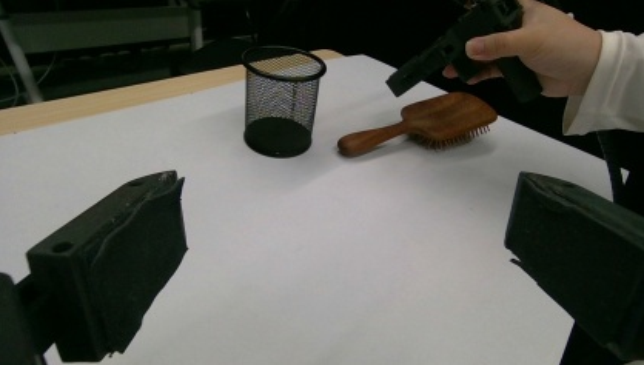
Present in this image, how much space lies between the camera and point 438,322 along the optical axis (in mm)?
257

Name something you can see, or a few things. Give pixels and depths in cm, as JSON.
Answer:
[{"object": "wooden hairbrush", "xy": [436, 120], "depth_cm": 43.5}]

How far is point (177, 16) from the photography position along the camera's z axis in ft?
5.164

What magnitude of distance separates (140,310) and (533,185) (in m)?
0.097

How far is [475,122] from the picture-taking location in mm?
455

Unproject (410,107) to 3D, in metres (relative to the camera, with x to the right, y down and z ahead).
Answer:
(0.122, -0.104, 0.460)

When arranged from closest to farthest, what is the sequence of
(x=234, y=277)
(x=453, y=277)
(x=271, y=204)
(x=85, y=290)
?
1. (x=85, y=290)
2. (x=234, y=277)
3. (x=453, y=277)
4. (x=271, y=204)

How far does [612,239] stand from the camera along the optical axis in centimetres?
6.5

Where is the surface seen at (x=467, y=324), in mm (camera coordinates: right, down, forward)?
(114, 111, 260)

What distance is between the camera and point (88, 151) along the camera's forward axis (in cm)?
34.8

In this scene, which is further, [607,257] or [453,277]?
[453,277]

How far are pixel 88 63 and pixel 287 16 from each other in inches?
61.38

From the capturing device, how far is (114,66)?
72.15 inches

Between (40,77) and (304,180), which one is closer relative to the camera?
(304,180)

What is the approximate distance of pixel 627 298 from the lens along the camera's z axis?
6.3cm

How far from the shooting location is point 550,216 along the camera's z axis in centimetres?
7.8

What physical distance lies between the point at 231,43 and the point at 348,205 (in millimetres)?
1074

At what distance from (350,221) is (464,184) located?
16.8cm
